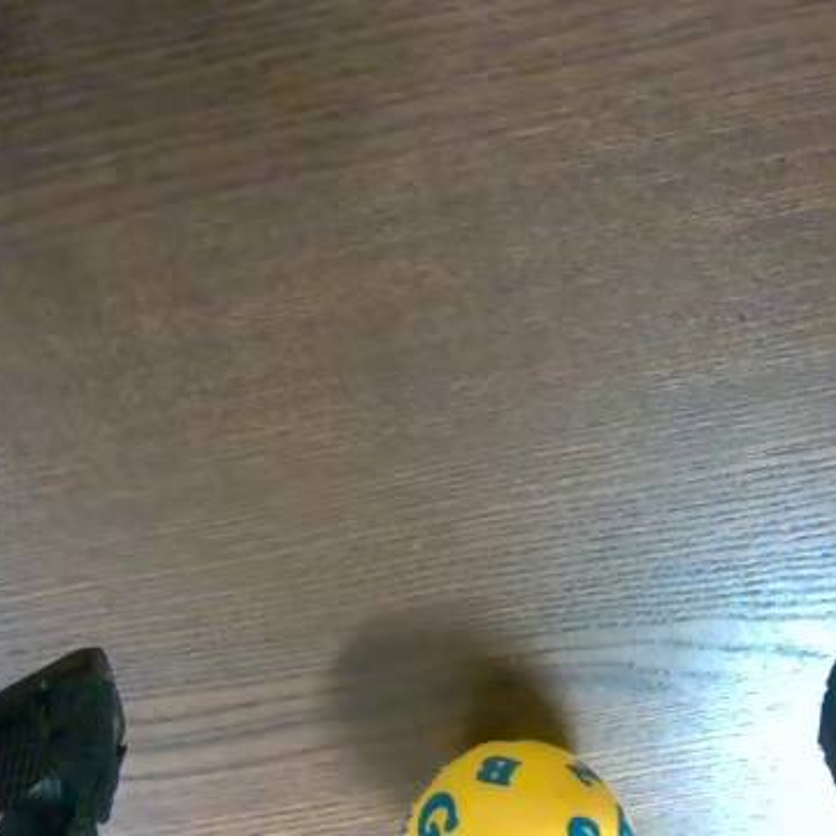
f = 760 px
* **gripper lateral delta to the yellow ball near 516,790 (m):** right by 0.009
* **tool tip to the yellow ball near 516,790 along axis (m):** 0.064
